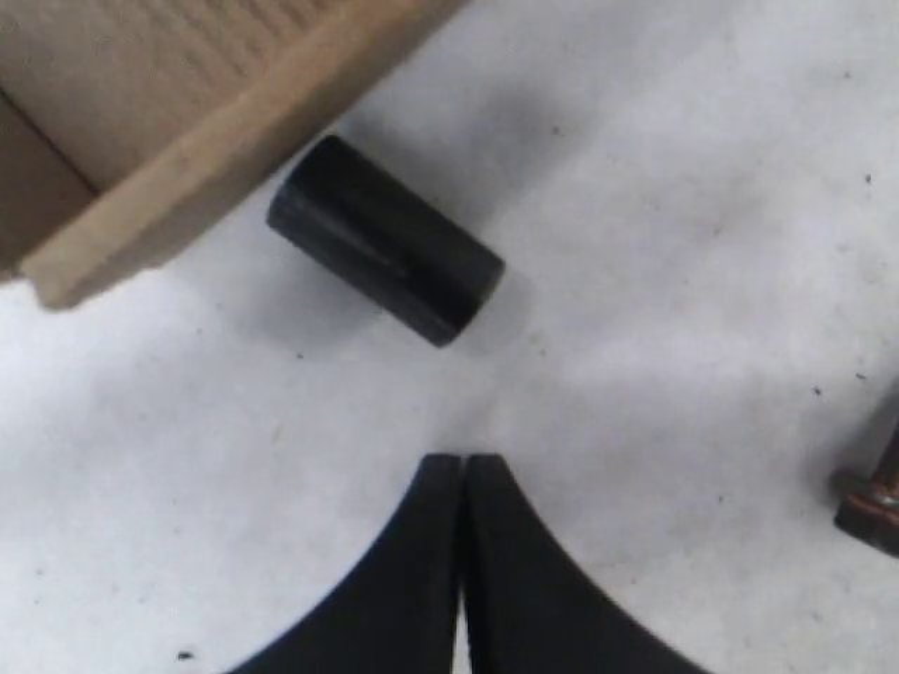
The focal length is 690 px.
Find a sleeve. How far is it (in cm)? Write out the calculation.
Location: (386, 239)
Opposite edges: (292, 172), (478, 311)
Span in pixels = √((478 − 292)² + (311 − 172)²) = 232 px
True span ≈ 3.4 cm
Distance = focal length × true span ÷ span in pixels = 690 × 3.4 ÷ 232 = 10.1 cm
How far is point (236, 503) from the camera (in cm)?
12.0
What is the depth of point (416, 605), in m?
0.072
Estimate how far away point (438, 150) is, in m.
0.114
